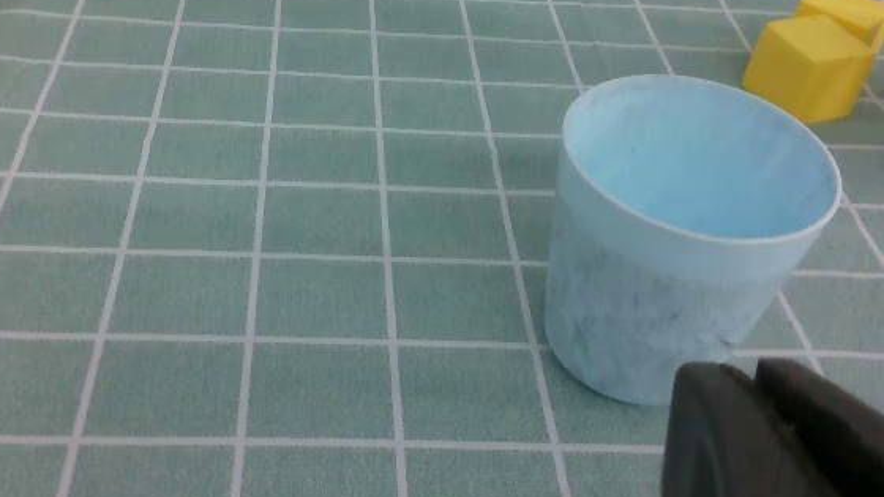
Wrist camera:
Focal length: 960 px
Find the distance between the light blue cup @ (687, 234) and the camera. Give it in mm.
Approx. 252 mm.

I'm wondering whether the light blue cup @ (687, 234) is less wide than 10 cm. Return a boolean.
True

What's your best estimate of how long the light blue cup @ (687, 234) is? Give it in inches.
Approx. 4.1 in.

